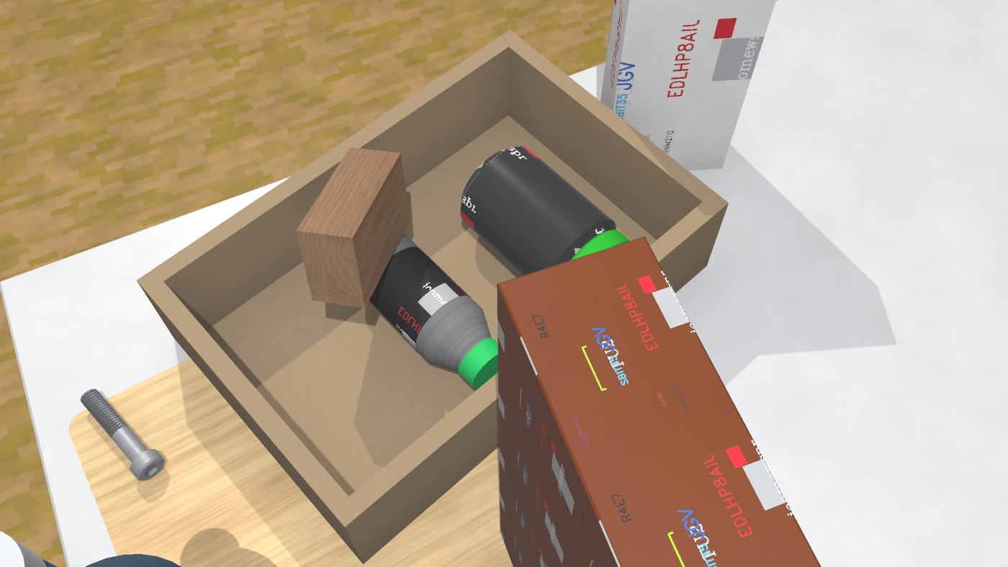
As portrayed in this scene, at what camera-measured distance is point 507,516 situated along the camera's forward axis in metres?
0.50

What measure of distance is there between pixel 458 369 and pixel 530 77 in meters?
0.21

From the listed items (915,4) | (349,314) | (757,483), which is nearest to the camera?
(757,483)

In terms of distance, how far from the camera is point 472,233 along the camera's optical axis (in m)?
0.67

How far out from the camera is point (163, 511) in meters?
0.57

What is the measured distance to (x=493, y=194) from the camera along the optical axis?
2.020 ft

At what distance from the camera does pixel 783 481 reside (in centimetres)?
58.5

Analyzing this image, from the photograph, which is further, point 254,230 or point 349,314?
point 349,314

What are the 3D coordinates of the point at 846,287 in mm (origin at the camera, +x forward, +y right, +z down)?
(654, 232, 3)

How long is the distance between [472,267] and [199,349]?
194mm

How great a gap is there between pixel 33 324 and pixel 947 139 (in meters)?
0.66

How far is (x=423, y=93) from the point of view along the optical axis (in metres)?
0.64

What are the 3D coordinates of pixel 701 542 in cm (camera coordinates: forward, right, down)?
(27.4, 5.6, 7.4)

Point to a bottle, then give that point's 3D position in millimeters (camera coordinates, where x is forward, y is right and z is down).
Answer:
(435,314), at (586, -41, 19)

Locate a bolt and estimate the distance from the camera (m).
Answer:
[123,437], 0.583 m

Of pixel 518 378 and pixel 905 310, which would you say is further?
pixel 905 310

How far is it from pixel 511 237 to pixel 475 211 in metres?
0.03

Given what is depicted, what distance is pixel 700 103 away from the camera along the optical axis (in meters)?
0.64

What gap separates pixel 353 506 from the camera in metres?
0.50
